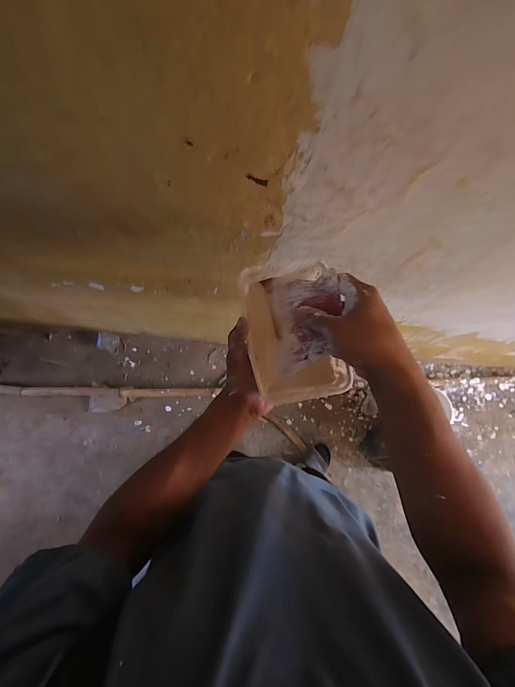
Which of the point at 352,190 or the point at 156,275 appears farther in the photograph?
the point at 156,275

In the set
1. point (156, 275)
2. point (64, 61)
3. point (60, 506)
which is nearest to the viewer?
point (64, 61)

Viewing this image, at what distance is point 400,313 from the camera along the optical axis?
84.2 centimetres

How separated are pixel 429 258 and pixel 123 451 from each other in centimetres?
125.1

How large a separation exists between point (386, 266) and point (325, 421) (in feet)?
2.866

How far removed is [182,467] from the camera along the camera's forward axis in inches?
14.89

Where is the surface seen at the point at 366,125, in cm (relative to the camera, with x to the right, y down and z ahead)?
(9.6, -19.5, 32.5)

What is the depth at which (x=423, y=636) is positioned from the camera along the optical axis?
9.38 inches

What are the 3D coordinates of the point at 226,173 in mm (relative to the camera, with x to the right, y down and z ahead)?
(-39, -194, 395)

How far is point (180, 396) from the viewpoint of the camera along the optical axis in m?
1.307

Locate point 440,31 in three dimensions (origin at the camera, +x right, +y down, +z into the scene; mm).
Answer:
(122, -209, 251)

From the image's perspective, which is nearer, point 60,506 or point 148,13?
point 148,13

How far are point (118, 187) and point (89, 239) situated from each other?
0.690 ft

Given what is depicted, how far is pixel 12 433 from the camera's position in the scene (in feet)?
3.992

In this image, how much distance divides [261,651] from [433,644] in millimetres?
131

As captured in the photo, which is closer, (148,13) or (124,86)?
(148,13)

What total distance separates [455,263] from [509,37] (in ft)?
1.187

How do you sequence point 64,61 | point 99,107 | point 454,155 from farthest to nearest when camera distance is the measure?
point 454,155 → point 99,107 → point 64,61

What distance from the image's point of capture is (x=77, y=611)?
0.188m

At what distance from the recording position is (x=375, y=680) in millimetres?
196

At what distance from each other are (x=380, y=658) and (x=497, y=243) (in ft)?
1.712

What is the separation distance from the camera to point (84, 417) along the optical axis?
1287mm

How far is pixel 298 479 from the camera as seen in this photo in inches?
19.53
